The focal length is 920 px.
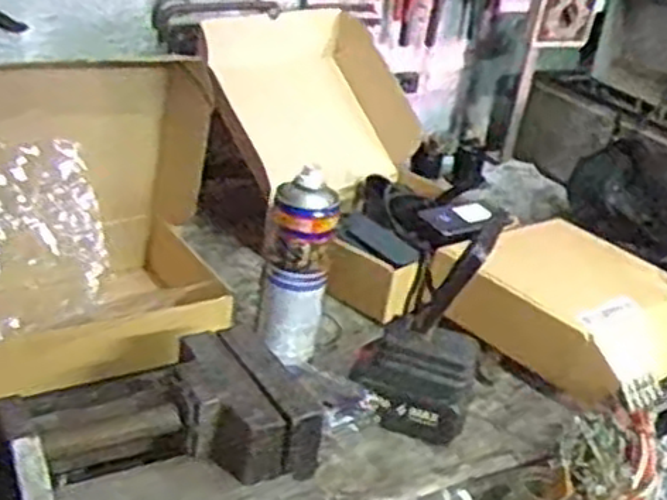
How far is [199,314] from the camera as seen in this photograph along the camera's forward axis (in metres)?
0.915

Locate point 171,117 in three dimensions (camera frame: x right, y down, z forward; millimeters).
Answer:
(-176, -144, 996)

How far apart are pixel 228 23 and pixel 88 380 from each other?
1.727 ft

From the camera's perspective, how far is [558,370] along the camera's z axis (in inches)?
39.94

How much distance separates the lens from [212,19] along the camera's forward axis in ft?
3.791

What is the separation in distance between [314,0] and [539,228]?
0.446 m

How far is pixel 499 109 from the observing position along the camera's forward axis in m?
1.669

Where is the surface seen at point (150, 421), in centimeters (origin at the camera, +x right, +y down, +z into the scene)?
(-14.9, 14.0, 74.8)

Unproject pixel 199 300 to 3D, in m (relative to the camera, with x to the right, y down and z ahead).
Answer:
(-0.135, 0.051, 0.931)

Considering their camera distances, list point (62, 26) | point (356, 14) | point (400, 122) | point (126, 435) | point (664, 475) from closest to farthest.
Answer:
point (126, 435) < point (664, 475) < point (62, 26) < point (356, 14) < point (400, 122)

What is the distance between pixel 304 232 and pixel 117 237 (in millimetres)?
289

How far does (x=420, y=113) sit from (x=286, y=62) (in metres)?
0.288

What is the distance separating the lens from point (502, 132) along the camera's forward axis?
1624 mm

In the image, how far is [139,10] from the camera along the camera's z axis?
1176 millimetres

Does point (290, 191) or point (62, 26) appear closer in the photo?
point (290, 191)

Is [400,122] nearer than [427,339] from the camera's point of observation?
No

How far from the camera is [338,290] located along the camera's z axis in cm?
107.1

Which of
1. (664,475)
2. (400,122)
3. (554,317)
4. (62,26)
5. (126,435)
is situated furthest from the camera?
(400,122)

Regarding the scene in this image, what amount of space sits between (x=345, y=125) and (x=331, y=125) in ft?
0.084

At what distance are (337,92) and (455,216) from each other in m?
0.335

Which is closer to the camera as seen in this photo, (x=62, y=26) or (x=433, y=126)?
(x=62, y=26)

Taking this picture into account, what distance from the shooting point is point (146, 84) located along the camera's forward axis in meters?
0.954

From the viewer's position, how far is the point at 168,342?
904 mm
